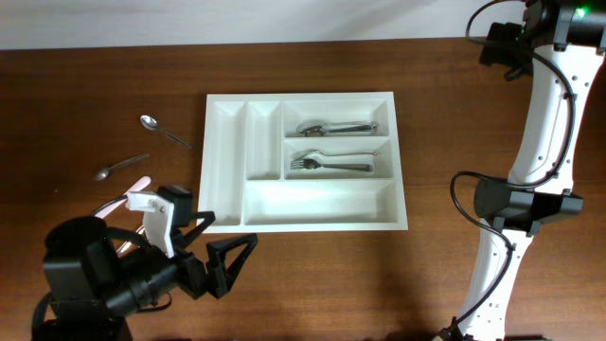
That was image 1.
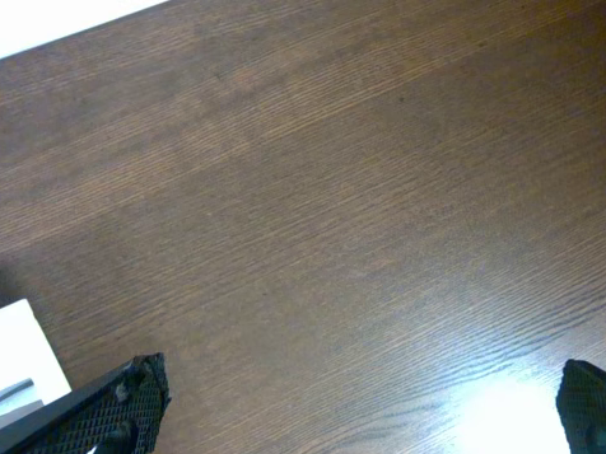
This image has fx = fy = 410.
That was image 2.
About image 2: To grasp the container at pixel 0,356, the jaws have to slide left.
